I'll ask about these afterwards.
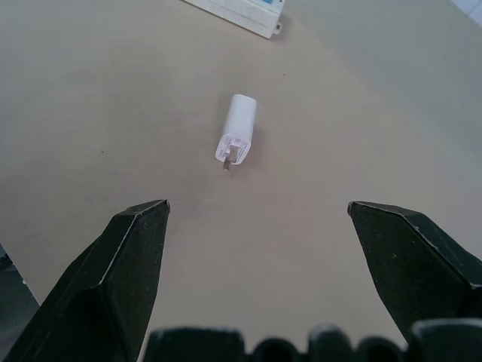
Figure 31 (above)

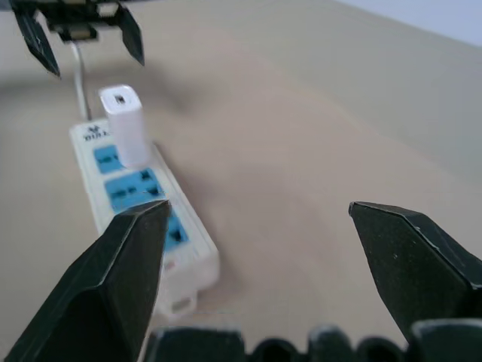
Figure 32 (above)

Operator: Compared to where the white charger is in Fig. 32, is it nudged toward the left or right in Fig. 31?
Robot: Right.
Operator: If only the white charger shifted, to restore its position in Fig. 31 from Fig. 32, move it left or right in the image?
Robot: Right.
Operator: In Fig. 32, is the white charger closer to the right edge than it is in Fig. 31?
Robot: No.
